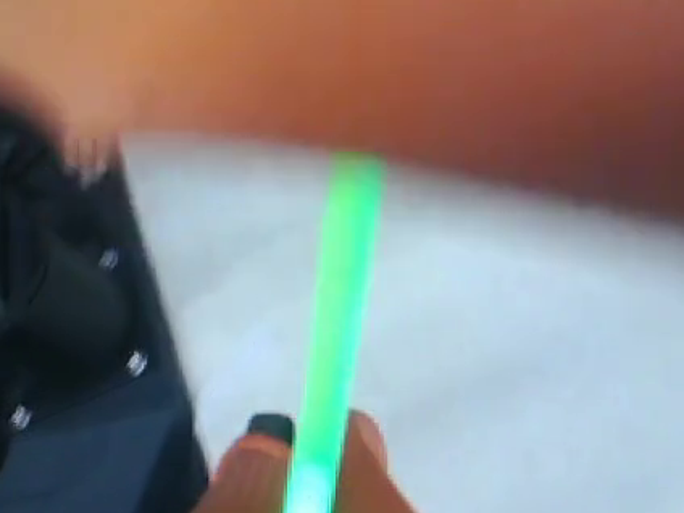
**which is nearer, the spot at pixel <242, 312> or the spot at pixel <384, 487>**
the spot at pixel <384, 487>

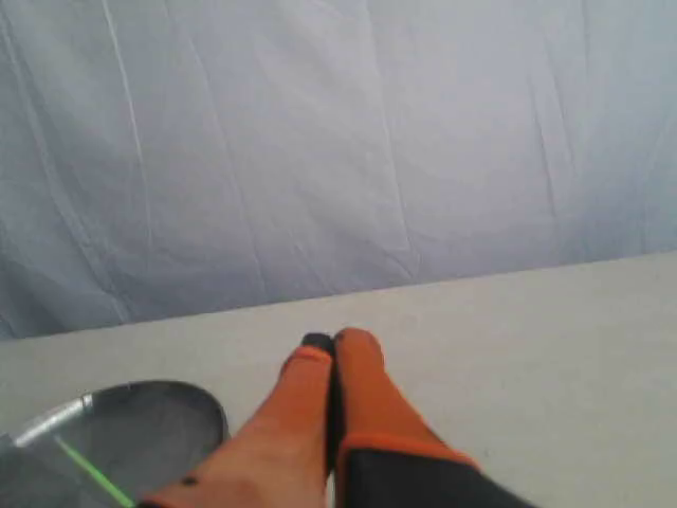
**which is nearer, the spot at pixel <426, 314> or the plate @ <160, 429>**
the plate @ <160, 429>

